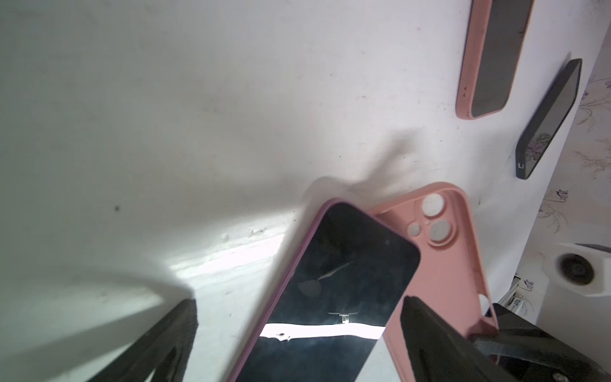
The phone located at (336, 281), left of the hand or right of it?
right
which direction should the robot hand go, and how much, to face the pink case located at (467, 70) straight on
right by 0.122 metres; up by 0.089 metres
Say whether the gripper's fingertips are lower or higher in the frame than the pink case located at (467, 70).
lower
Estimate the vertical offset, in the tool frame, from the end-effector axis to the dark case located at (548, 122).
up by 0.032 metres
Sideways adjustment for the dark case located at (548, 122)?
right by 0.331 metres
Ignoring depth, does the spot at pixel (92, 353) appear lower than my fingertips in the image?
yes
